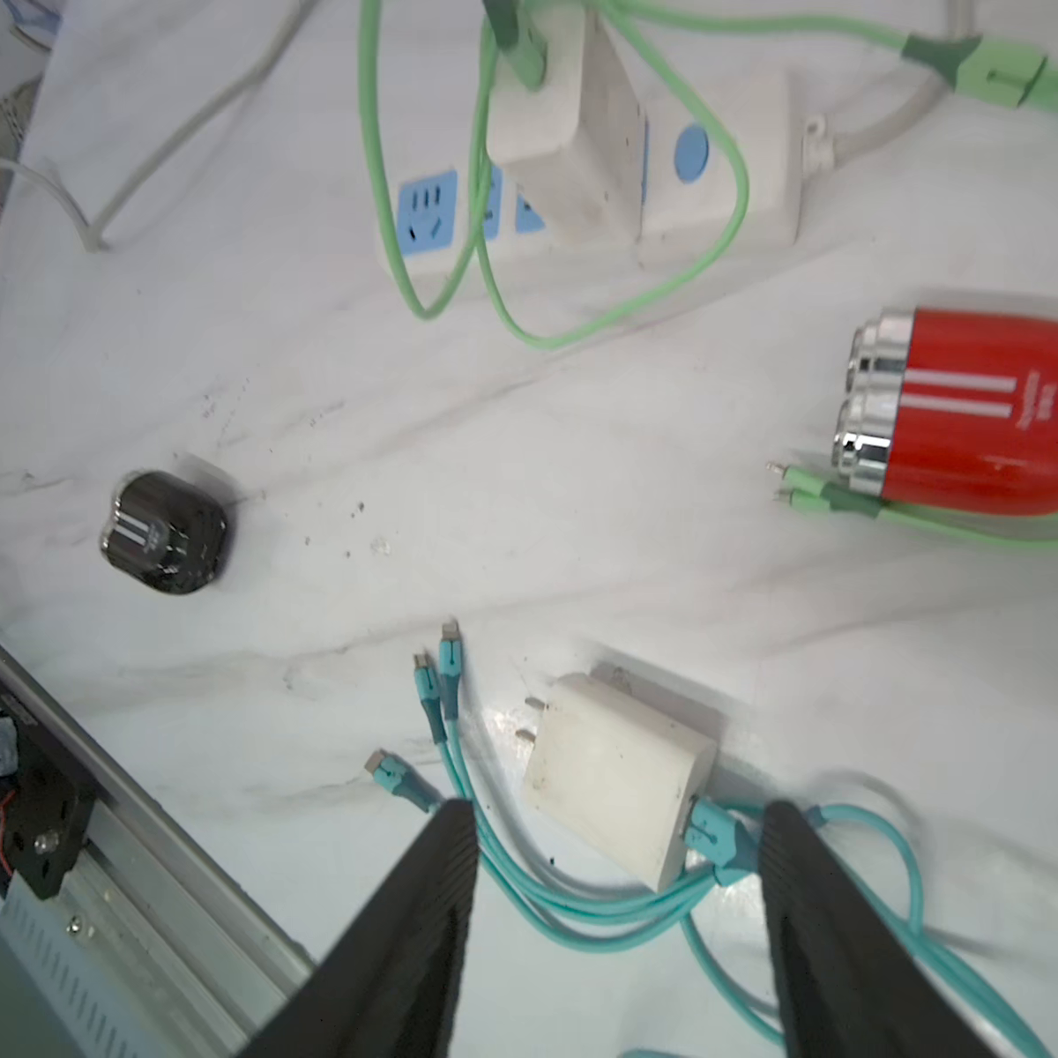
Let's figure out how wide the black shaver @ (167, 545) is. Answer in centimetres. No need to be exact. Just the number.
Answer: 7
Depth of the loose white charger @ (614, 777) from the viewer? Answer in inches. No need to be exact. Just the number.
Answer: 8
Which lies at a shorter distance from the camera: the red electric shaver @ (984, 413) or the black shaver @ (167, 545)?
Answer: red electric shaver
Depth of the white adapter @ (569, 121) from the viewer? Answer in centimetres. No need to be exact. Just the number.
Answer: 17
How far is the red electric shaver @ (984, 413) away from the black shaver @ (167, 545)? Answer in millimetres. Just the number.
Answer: 386
